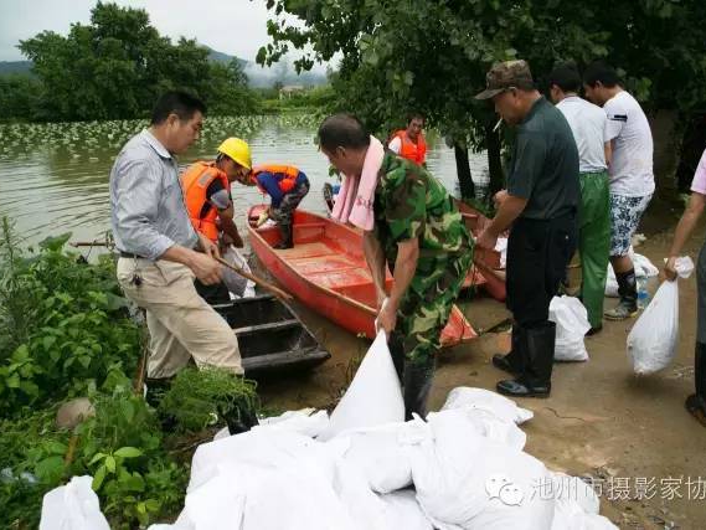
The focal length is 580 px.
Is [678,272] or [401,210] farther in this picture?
[678,272]

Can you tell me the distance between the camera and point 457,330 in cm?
431

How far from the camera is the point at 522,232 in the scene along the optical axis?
3318 millimetres

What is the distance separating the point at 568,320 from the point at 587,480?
1.37 meters

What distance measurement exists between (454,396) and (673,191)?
27.9 ft

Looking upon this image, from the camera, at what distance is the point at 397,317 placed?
2.94 metres

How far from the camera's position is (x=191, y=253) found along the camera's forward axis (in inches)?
108

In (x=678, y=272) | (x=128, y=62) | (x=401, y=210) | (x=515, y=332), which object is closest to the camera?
(x=401, y=210)

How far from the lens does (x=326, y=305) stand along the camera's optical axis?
5.13 metres

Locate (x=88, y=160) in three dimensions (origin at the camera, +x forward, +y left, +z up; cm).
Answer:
(1786, 810, 320)

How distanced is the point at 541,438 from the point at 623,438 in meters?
0.45

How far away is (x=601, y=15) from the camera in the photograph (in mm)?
6561

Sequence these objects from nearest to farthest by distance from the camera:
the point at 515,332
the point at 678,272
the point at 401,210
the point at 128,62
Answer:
the point at 401,210 → the point at 678,272 → the point at 515,332 → the point at 128,62

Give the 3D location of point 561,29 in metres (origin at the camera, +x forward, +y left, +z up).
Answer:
(6.05, -2.21, 2.50)

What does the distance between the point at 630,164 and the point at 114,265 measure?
454 cm

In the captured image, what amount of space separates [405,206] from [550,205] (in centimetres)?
112

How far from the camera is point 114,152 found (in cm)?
1975

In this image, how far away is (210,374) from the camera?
9.44 feet

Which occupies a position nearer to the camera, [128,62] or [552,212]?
[552,212]

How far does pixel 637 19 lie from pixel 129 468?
708 centimetres

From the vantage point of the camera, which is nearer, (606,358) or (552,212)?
(552,212)

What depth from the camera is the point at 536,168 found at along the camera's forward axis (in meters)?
3.08

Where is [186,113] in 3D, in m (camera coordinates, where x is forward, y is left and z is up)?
(2.89, 0.83, 0.75)
